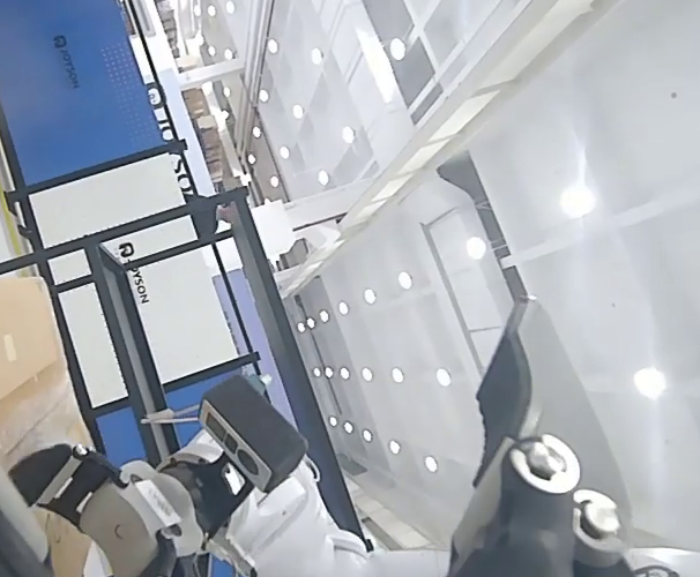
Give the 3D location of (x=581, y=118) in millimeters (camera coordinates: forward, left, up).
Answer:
(5269, -2032, 1512)

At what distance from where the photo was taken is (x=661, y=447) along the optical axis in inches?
199.24

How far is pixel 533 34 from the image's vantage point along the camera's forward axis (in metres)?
5.075

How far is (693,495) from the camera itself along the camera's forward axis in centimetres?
485.8

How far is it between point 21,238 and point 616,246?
15.529 ft

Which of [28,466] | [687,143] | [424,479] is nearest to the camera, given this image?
[28,466]

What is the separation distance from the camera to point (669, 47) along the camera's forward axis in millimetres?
4554

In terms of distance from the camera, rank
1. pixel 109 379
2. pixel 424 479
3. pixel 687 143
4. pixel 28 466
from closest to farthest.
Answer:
pixel 28 466, pixel 109 379, pixel 687 143, pixel 424 479

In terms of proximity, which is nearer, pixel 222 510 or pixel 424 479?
pixel 222 510

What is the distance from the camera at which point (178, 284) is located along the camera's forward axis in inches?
120.76

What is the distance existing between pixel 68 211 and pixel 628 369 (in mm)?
4756

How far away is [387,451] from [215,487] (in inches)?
296.54

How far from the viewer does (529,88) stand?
18.624 feet

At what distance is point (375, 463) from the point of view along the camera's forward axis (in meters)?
7.568

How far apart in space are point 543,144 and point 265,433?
5820 millimetres

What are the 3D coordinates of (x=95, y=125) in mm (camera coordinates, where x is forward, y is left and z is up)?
(3093, 1514, 987)

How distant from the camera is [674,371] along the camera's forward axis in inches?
193.40

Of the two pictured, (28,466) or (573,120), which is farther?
(573,120)

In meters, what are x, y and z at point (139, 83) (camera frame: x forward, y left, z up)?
(3.159, 1.261, 1.247)

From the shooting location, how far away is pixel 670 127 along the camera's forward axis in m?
4.650

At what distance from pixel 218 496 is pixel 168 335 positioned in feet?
9.236

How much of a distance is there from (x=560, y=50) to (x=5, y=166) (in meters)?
4.794
